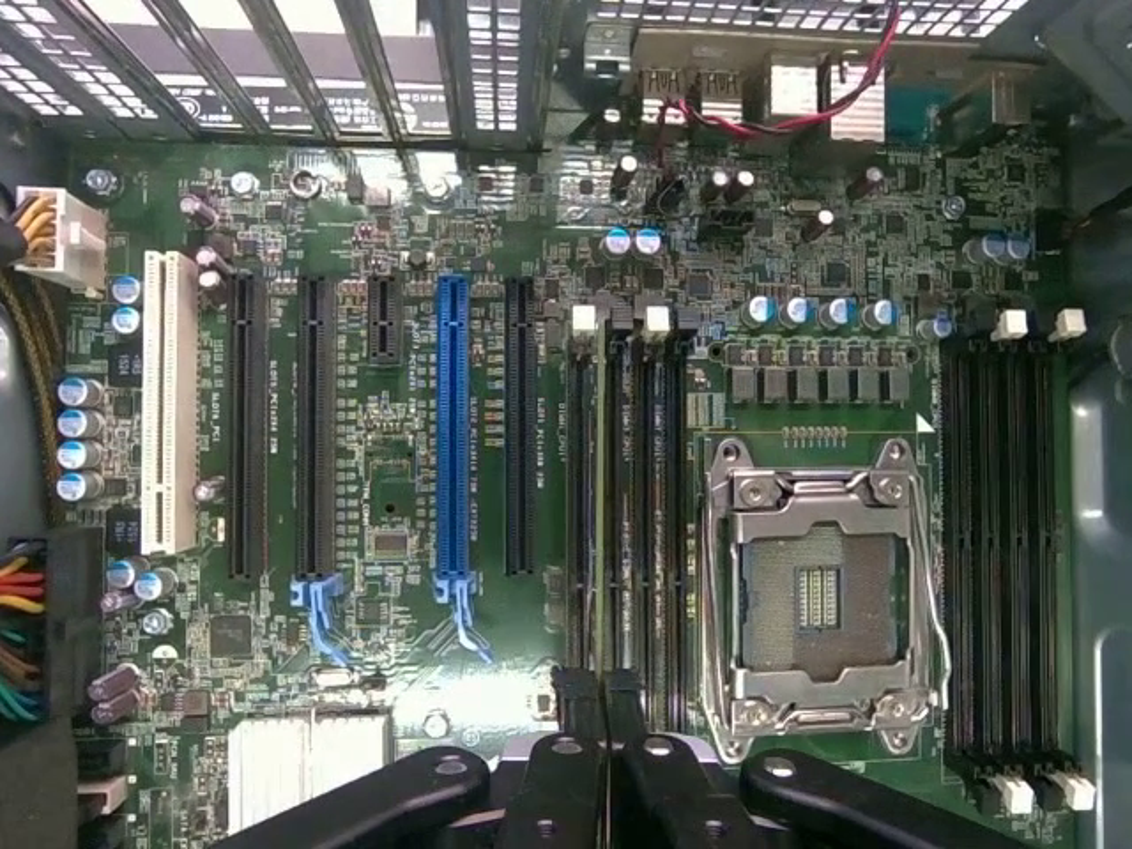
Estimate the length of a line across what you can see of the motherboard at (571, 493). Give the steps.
Actual size ≈ 32.2 cm
Edge pixels: (70, 500), (1065, 488)
Size in pixels = sqrt((1065 - 70)^2 + (500 - 488)^2) = 995 px
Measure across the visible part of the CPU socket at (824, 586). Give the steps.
Actual size ≈ 8.4 cm
Edge pixels: (824, 469), (824, 729)
Size in pixels = 729 - 469 = 260 px
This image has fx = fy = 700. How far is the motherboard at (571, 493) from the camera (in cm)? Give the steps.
Distance from the camera = focal length * actual size / size in pixels = 700 * 32.2 / 995 = 22.7 cm
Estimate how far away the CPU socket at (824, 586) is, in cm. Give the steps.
Distance from the camera = focal length * actual size / size in pixels = 700 * 8.4 / 260 = 22.6 cm
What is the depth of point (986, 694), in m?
0.229
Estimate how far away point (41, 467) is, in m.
0.204
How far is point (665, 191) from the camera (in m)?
0.211
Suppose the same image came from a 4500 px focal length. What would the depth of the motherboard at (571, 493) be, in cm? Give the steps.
Distance from the camera = focal length * actual size / size in pixels = 4500 * 32.2 / 995 = 145.6 cm
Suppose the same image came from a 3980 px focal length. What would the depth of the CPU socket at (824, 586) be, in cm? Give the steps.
Distance from the camera = focal length * actual size / size in pixels = 3980 * 8.4 / 260 = 128.6 cm
